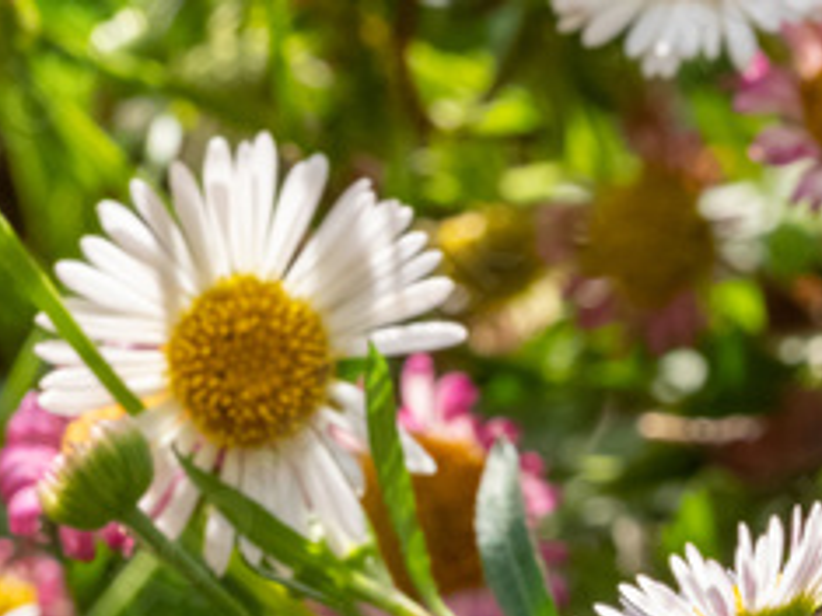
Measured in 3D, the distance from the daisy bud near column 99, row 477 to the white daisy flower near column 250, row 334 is 22 mm.
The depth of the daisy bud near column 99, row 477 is 155 mm.
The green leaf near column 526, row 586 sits 165 mm from the camera.
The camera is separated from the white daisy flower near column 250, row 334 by 175 mm.
